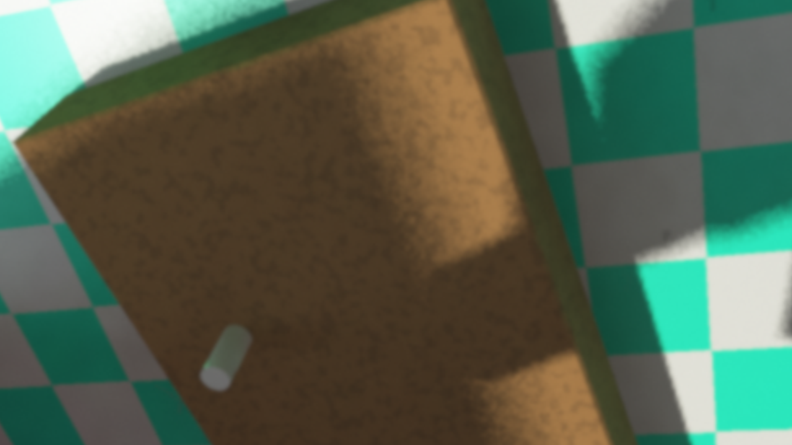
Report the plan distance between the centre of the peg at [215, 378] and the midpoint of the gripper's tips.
1.6 inches
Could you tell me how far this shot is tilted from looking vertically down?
34°
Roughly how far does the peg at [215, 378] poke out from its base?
0.4 inches
